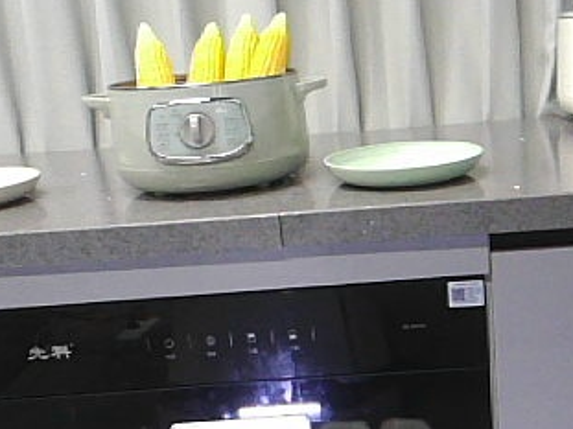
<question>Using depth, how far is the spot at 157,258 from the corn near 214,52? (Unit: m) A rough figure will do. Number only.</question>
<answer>0.39</answer>
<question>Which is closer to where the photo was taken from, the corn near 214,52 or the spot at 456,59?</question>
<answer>corn near 214,52</answer>
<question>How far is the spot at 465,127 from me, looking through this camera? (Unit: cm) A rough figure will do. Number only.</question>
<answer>162</answer>
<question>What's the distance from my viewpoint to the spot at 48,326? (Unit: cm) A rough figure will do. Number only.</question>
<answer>106</answer>
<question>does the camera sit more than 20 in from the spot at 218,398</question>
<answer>Yes</answer>
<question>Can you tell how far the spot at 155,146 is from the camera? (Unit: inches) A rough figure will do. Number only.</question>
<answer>46</answer>
